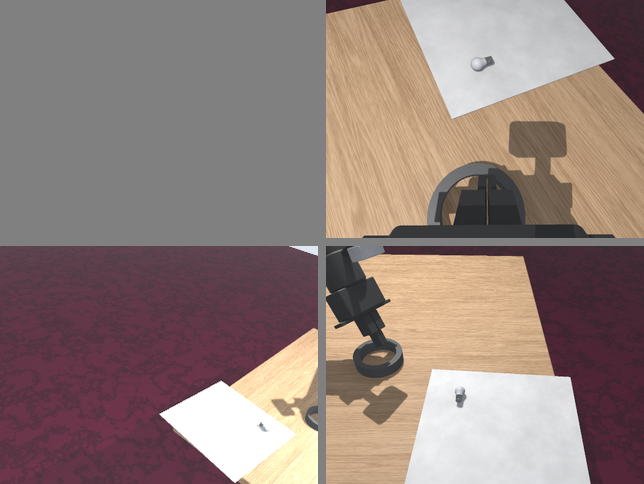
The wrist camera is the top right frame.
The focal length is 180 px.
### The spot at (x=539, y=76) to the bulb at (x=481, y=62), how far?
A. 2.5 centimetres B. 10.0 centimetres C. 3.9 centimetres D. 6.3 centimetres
B. 10.0 centimetres

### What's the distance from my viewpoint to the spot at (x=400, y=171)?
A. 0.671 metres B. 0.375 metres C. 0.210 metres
C. 0.210 metres

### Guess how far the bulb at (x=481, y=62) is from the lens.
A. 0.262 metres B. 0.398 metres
A. 0.262 metres

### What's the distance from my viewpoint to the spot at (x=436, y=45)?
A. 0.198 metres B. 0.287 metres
B. 0.287 metres

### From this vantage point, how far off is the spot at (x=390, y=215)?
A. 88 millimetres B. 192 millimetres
B. 192 millimetres

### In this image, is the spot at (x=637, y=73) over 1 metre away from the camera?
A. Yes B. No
A. Yes

